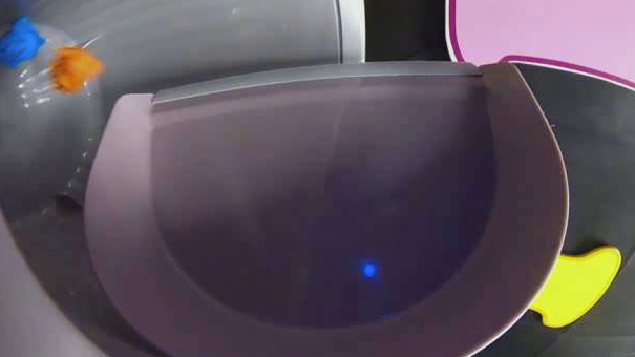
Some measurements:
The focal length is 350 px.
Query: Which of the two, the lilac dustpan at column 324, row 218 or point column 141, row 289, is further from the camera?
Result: The lilac dustpan at column 324, row 218
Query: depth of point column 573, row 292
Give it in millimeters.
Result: ~336mm
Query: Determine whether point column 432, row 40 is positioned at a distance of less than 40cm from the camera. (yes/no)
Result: Yes
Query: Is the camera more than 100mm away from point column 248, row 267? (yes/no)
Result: Yes
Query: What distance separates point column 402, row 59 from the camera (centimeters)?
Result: ~30.6cm
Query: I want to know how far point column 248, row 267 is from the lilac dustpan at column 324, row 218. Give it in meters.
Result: ~0.050m
